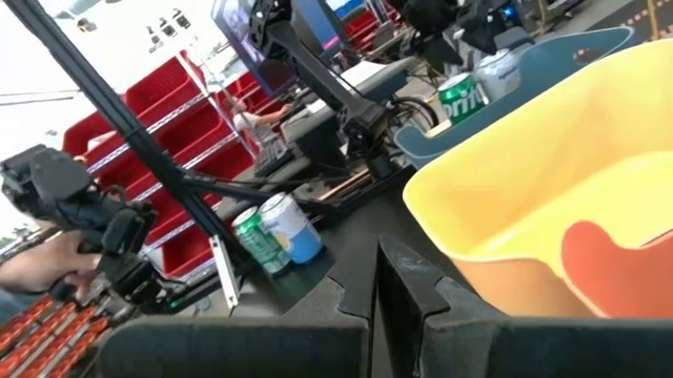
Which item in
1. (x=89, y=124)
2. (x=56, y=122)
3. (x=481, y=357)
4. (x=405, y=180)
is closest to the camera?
(x=481, y=357)

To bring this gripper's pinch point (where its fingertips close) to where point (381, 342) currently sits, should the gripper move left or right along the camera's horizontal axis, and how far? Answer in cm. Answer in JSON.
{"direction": "right", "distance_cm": 3.1}

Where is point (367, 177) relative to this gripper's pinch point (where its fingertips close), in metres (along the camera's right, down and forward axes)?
(0.045, -0.045, 0.628)

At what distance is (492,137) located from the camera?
1.176 ft

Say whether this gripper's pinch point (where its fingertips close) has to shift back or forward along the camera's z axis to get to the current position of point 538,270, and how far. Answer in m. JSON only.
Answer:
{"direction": "forward", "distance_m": 0.099}

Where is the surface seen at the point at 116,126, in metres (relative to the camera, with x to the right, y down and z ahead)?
(-0.405, -0.115, 0.610)

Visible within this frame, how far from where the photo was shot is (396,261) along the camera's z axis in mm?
83

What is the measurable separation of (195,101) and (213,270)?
1599 mm

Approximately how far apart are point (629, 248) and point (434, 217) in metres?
0.169

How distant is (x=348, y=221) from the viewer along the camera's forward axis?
0.654 meters

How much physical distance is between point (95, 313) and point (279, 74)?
117.99 inches

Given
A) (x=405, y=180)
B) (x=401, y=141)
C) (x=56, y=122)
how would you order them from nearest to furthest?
(x=401, y=141)
(x=405, y=180)
(x=56, y=122)

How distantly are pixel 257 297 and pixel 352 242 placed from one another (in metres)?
0.199

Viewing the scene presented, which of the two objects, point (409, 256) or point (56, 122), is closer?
point (409, 256)

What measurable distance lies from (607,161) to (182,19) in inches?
149.40

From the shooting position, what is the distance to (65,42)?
569 millimetres

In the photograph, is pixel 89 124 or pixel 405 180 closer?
pixel 405 180

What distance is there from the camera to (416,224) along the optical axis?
1.683 ft

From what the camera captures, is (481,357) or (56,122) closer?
(481,357)

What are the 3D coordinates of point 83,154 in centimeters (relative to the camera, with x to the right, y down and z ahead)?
(-164.1, -22.6, 215.6)

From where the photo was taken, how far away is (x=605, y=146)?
36.4 centimetres

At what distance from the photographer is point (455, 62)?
563 millimetres

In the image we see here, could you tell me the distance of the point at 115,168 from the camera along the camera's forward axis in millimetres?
2292

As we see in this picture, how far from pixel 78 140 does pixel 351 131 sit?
2.440 m

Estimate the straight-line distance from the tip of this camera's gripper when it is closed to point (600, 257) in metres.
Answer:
0.176

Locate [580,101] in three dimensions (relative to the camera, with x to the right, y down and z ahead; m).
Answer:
(0.248, -0.092, 0.352)

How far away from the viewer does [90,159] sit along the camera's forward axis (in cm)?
214.2
